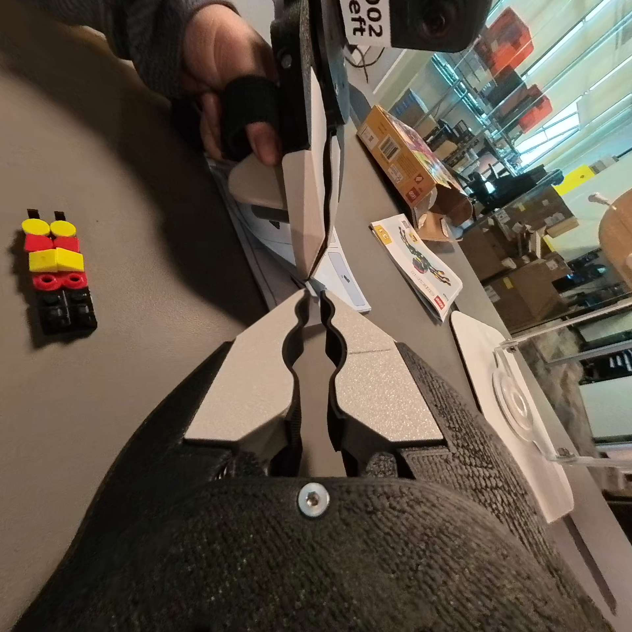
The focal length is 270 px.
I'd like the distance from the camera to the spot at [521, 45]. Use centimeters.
Around 281.8 cm.
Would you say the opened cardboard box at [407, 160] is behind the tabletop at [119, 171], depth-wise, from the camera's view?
yes
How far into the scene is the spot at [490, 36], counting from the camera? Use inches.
I'd estimate 108.2 in.
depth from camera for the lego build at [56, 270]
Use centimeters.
Approximately 10.8 cm.
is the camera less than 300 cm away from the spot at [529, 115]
no
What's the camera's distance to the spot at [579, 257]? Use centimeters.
The spot at [579, 257] sits about 489.5 cm away.
